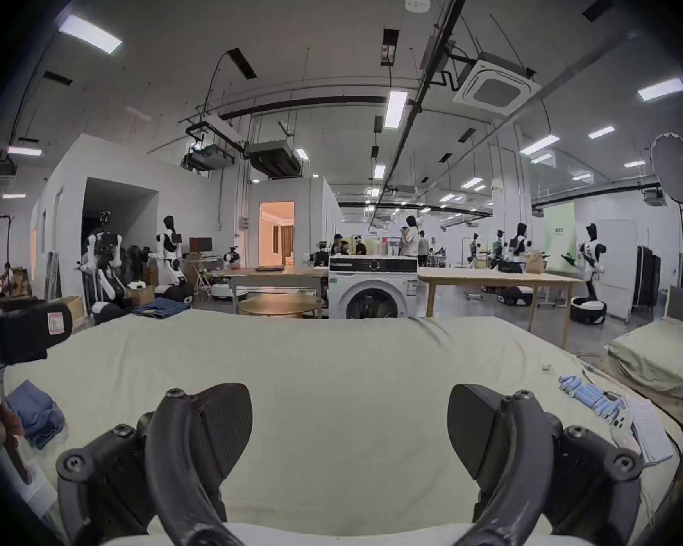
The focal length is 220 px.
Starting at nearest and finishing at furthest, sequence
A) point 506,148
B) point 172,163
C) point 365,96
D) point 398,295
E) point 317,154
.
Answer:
point 398,295 < point 365,96 < point 172,163 < point 506,148 < point 317,154

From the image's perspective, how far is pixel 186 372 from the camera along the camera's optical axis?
45.6 cm

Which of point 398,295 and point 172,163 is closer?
point 398,295

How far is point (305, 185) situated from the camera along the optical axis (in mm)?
6213

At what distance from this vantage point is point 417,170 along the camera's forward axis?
781.8 centimetres

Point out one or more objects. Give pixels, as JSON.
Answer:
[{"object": "crumpled blue garment", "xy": [35, 413]}, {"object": "bed", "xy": [664, 360]}]

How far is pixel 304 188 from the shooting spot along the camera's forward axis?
6.217m

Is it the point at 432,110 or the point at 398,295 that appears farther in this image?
the point at 432,110

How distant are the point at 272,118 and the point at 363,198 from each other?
14.192ft

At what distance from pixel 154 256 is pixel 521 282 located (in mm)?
4740

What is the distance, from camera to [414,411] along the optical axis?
36.2cm

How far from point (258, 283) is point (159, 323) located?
2.835 ft

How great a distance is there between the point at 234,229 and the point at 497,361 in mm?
6326

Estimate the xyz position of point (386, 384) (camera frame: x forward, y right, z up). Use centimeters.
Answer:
(47.0, 10.5, -25.9)

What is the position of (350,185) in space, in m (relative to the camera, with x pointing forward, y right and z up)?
(8.057, 0.334, 3.343)

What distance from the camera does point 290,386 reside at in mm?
458

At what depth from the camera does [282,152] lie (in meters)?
4.782

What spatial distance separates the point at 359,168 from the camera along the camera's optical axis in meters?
7.825
